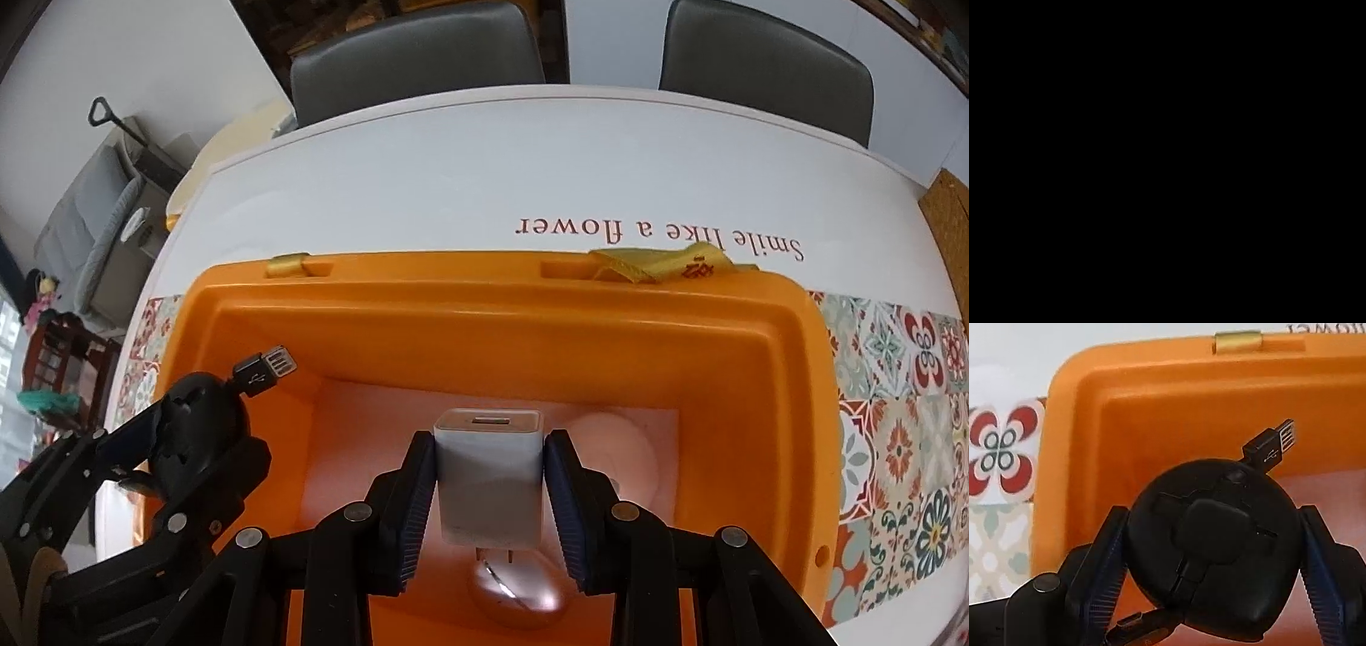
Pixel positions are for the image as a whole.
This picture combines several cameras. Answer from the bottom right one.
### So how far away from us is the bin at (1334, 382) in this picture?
14.3 centimetres.

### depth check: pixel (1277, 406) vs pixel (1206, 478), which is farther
Pixel (1277, 406).

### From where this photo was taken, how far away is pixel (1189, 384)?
14.8 centimetres.

